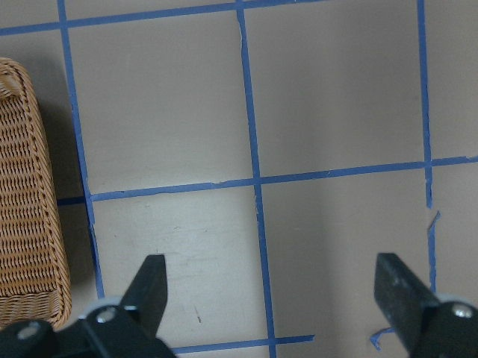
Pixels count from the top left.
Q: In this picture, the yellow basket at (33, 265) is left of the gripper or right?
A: Left.
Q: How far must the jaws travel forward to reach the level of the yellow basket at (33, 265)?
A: 28.4cm.
